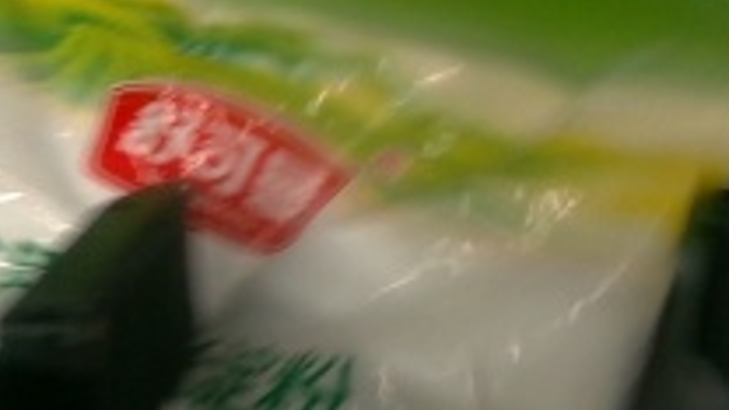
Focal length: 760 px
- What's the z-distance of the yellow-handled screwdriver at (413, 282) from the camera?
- Not in the image
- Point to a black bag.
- Not in view
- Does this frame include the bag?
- Yes
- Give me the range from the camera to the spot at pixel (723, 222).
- 0.085 m
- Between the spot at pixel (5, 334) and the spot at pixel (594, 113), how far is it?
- 0.073 m
